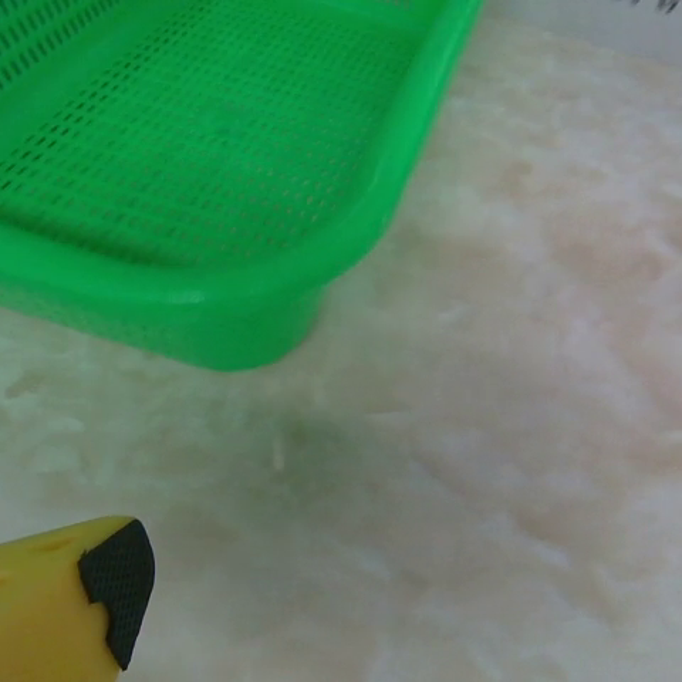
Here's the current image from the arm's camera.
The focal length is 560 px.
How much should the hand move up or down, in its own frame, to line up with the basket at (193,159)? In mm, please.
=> Up by 30 mm
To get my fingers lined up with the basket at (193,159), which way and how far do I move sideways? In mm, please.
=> Left by 127 mm
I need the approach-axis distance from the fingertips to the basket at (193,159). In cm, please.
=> 24.6 cm
